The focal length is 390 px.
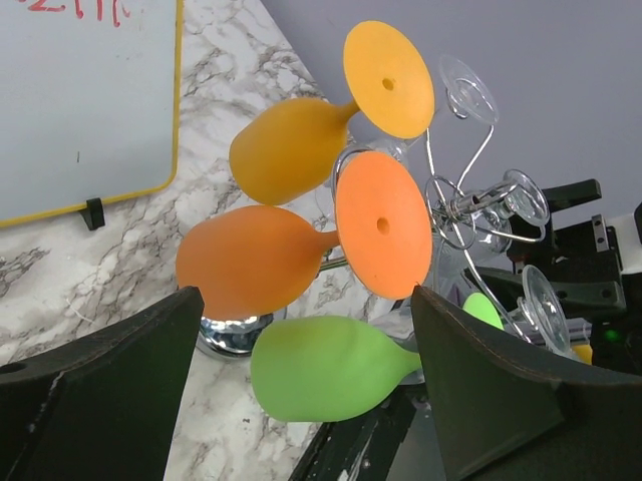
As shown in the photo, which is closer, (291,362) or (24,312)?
(291,362)

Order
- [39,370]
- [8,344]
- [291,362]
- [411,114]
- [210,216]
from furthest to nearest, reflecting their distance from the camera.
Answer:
[210,216], [8,344], [291,362], [411,114], [39,370]

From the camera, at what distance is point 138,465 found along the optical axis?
0.10 meters

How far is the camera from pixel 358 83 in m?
0.22

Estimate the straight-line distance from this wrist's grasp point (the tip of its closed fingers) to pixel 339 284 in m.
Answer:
0.49

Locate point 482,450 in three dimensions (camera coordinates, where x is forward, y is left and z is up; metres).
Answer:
(0.086, -0.035, -0.045)

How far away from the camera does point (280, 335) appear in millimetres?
305

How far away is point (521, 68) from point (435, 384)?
647 millimetres

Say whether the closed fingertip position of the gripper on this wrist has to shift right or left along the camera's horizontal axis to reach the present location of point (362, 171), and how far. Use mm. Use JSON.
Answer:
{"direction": "right", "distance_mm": 25}

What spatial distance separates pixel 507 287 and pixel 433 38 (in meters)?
0.48

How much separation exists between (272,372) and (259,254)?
0.11 m

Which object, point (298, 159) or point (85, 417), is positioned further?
point (298, 159)

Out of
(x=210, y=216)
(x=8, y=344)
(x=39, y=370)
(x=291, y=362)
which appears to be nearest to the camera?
(x=39, y=370)

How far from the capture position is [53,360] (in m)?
0.08

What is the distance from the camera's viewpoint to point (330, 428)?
0.54 meters

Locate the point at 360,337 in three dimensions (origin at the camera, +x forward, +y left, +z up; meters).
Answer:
(0.272, -0.025, -0.064)

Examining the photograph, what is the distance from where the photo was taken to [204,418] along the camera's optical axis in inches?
17.27

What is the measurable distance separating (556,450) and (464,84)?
29.6cm

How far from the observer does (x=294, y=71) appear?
2.383ft

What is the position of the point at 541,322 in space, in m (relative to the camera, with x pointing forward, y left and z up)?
(0.258, -0.144, -0.051)

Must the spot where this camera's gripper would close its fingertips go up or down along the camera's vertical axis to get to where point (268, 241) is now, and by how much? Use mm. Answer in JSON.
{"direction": "up", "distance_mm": 21}

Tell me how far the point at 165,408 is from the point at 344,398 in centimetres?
17.7

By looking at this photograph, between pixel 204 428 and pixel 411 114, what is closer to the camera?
pixel 411 114

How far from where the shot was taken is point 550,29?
1.853 feet

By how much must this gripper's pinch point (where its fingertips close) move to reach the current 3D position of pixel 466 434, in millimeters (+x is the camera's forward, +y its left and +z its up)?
(-54, -41, -27)

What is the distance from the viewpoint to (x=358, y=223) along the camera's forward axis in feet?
0.60

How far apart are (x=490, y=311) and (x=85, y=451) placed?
221 mm
